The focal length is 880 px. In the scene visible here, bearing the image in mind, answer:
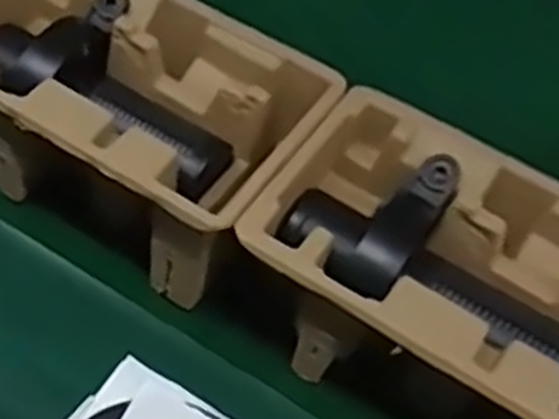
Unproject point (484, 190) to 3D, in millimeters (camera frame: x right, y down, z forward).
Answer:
(110, -9, 524)

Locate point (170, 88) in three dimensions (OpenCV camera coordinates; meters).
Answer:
(-0.068, -0.076, 0.554)

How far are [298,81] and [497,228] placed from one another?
142 millimetres

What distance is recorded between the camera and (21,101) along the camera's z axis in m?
0.49

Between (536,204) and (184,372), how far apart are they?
0.23 metres

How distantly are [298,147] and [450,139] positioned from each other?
0.09 m

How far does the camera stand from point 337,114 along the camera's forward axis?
1.732 ft

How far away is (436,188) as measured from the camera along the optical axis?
0.53m

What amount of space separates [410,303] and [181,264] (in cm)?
13.5

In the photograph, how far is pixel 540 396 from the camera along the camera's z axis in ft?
1.44

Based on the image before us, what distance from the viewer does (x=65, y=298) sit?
1.836ft

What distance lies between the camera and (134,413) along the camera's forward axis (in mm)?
380

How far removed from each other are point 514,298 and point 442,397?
0.07m

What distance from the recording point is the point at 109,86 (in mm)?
549

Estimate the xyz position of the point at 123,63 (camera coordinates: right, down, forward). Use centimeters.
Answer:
(-9.8, -9.2, 55.3)

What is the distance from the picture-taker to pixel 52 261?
0.56 metres

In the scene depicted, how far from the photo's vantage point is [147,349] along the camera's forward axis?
564mm

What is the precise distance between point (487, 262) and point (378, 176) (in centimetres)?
7.9
